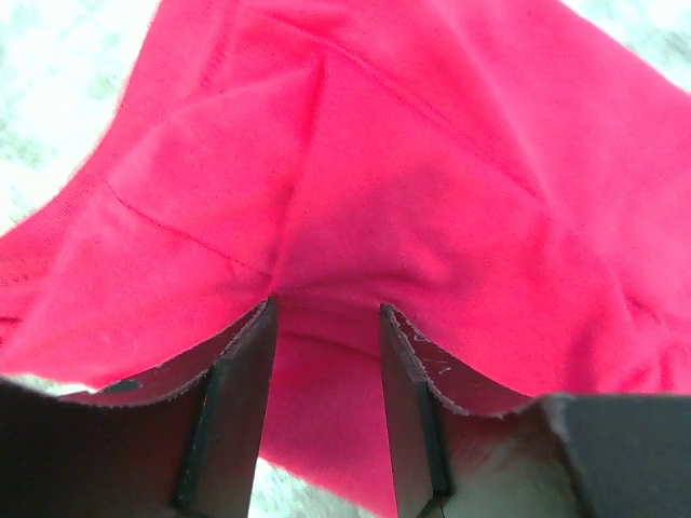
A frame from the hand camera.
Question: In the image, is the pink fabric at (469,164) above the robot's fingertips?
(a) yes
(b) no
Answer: a

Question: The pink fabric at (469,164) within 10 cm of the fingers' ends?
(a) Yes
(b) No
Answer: a

